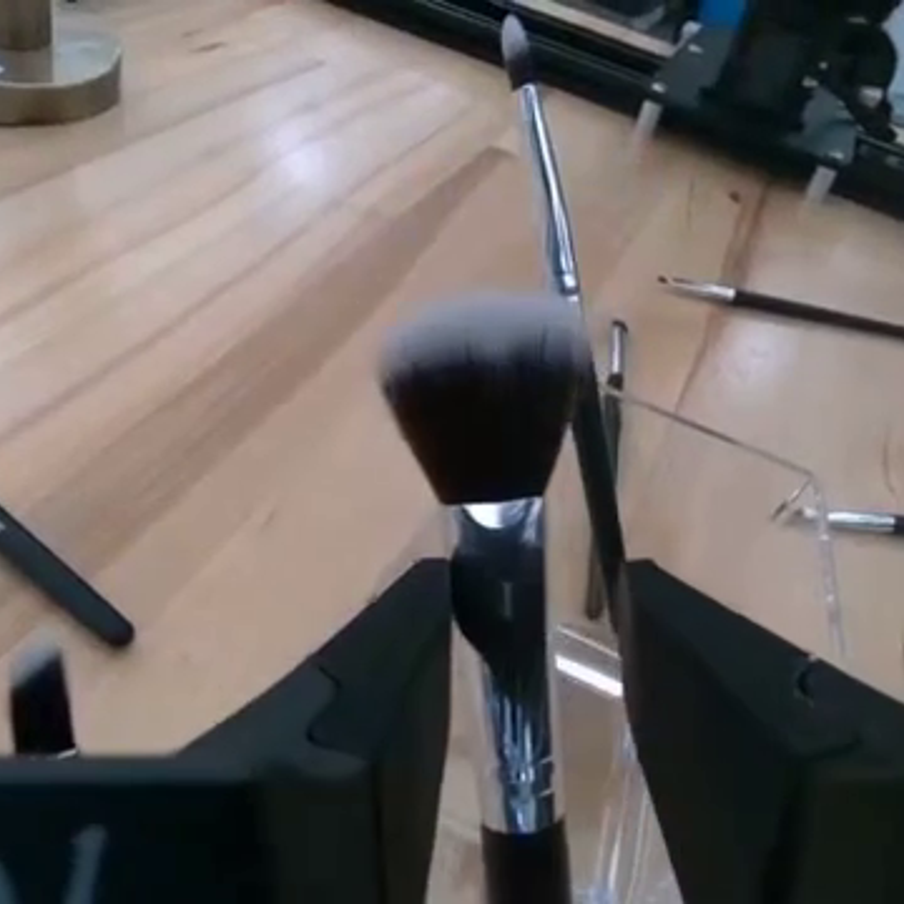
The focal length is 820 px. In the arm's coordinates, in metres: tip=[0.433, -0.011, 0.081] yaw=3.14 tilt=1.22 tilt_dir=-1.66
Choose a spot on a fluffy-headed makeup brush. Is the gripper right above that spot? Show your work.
Fluffy-headed makeup brush: at (488, 478)
Where the gripper would land: (538, 601)
Offset right in the picture ≈ -0.013 m
Offset up in the picture ≈ 0.001 m
Picture right, in the arm's axes = (cos(yaw), sin(yaw)) = (cos(3.14), sin(3.14)) = (-1.000, 0.002)
Picture up, in the arm's axes = (-sin(yaw), cos(yaw)) = (-0.002, -1.000)
Move = offset right × picture right + offset up × picture up = -0.013 × (-1.000, 0.002) + 0.001 × (-0.002, -1.000) = (0.013, -0.001) m
Target = tip + move = (0.433, -0.011) + (0.013, -0.001) = (0.446, -0.012) m
Length of the move = √(0.013² + (-0.001)²) = 0.013 m
Lined up (within 0.02 m)? 0.013 < 0.02, so yes
